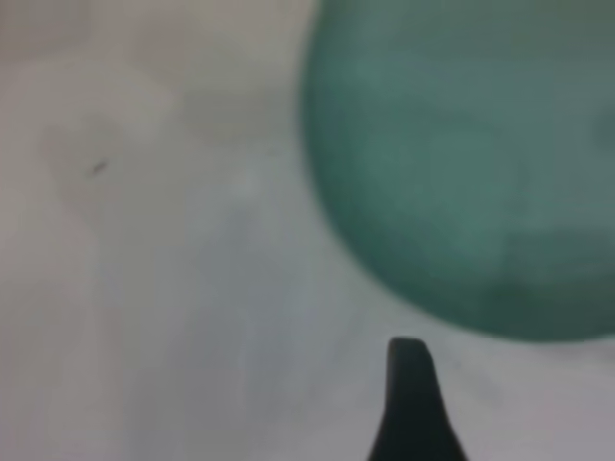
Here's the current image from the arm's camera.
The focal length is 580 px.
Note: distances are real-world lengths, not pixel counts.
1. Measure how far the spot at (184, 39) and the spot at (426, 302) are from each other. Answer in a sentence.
They're about 18.5 centimeters apart.
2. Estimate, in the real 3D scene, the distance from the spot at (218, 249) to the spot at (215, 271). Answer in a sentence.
They're about 1.2 centimeters apart.
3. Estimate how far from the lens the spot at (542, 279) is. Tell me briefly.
24.6 centimeters or so.
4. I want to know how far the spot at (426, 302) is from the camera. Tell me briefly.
26.7 centimeters from the camera.
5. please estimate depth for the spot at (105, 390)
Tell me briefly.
Somewhere near 35.5 centimeters.
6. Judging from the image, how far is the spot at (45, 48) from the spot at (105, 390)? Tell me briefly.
~20.8 centimeters
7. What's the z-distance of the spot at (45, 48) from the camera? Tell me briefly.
Roughly 35.1 centimeters from the viewpoint.
